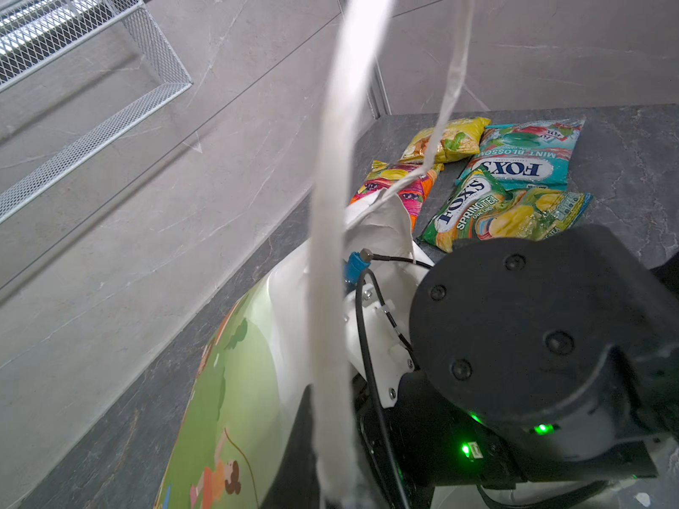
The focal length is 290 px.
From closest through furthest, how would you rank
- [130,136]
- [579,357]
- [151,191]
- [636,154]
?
1. [579,357]
2. [636,154]
3. [130,136]
4. [151,191]

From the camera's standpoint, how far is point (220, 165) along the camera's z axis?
0.515 m

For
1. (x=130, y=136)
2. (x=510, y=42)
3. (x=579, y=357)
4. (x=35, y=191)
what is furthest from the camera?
(x=510, y=42)

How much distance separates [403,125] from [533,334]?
64.8 centimetres

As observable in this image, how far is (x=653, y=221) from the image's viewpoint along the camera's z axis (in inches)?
12.60

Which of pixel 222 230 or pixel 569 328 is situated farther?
pixel 222 230

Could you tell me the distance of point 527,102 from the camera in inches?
22.16

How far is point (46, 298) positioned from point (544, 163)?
723mm

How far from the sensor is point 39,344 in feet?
1.321

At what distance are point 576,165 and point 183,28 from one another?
2.008 ft

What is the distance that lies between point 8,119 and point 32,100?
3.4cm

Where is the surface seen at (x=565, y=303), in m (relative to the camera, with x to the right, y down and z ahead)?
(0.066, 0.013, 0.087)

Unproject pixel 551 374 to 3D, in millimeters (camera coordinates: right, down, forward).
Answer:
(57, 30, 81)

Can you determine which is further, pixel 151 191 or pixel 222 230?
pixel 222 230

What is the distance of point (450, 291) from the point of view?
110mm

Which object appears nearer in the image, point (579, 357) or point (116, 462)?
point (579, 357)

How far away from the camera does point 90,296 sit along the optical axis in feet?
1.411

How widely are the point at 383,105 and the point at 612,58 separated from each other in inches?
17.10

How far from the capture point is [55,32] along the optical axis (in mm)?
307

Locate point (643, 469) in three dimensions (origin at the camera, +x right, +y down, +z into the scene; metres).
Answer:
(0.117, 0.077, 0.120)

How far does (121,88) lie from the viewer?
0.386 metres

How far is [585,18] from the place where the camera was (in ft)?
1.438

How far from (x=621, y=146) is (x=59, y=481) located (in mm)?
904
